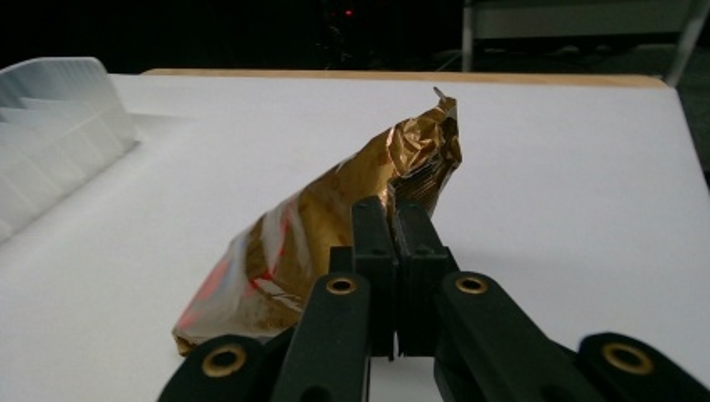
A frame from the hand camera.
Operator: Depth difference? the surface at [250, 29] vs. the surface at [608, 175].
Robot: 1.27 meters
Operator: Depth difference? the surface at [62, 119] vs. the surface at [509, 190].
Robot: 0.07 meters
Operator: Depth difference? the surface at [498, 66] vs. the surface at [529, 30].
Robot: 0.39 meters
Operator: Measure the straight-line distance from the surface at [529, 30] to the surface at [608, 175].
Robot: 1.54 meters
